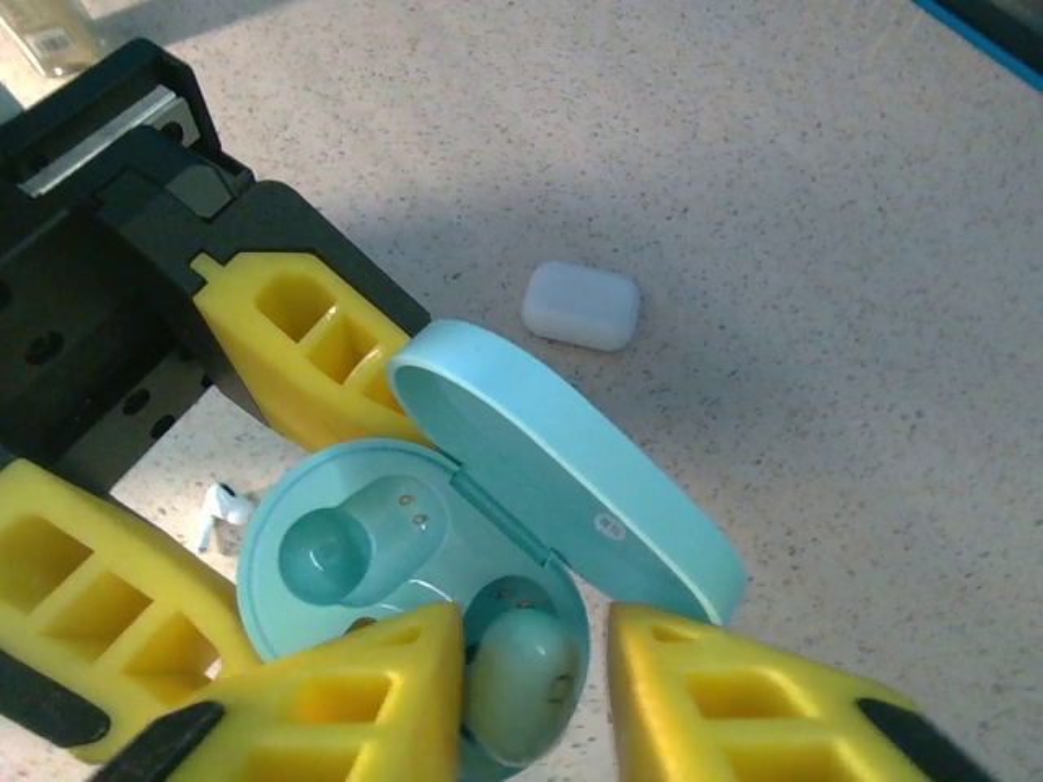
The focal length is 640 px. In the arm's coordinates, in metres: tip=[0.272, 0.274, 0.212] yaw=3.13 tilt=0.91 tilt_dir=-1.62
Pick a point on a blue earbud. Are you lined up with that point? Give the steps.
Blue earbud: pixel (523, 693)
Going straight down, the gripper lands at: (533, 634)
Error right in the picture ≈ -0.001 m
Error up in the picture ≈ -0.008 m
Picture right, in the arm's axes = (cos(yaw), sin(yaw)) = (cos(3.13), sin(3.13)) = (-1.000, 0.012)
Picture up, in the arm's axes = (-sin(yaw), cos(yaw)) = (-0.012, -1.000)
Move = error right × picture right + error up × picture up = -0.001 × (-1.000, 0.012) + (-0.008) × (-0.012, -1.000) = (0.001, 0.008) m
Target = tip + move = (0.272, 0.274) + (0.001, 0.008) = (0.273, 0.282) m
Distance to move = √(0.001² + 0.008²) = 0.008 m
Lined up (within 0.02 m)? 0.008 < 0.02, so yes
